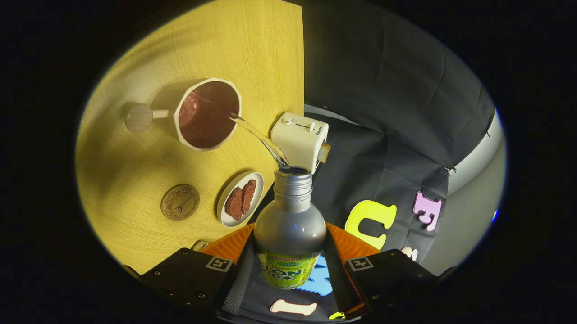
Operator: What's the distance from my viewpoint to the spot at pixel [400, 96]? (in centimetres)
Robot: 57.7 cm.
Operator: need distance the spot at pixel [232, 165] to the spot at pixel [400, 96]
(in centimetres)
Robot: 93.4 cm.
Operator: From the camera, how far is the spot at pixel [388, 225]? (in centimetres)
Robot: 64.8 cm.
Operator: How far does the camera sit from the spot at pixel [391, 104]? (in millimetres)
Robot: 662 mm.
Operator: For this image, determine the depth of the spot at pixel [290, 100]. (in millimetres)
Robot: 477 mm.
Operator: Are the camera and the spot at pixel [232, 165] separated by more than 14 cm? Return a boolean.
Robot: True
